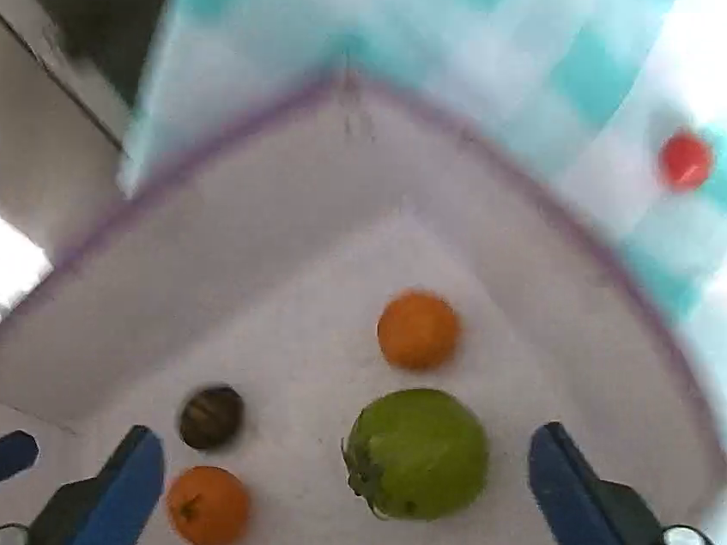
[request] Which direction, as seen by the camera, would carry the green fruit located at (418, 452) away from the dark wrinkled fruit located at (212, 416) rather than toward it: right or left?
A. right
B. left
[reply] A
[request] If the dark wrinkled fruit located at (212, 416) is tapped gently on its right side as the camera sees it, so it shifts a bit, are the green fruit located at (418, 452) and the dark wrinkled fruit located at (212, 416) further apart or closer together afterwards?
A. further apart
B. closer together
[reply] A
